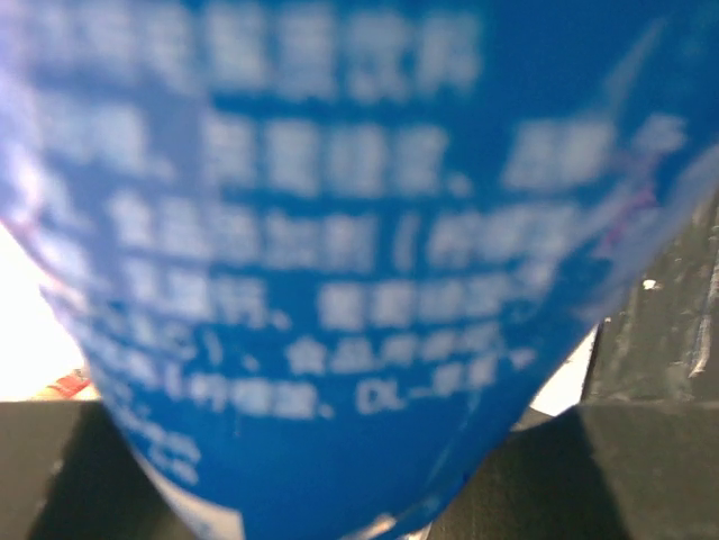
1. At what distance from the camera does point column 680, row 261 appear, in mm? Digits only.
279
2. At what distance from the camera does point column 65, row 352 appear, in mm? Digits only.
245
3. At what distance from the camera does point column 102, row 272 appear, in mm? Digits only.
45
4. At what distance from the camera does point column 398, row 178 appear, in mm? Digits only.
40
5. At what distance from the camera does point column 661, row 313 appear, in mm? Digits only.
279
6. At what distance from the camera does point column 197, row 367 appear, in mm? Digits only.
48
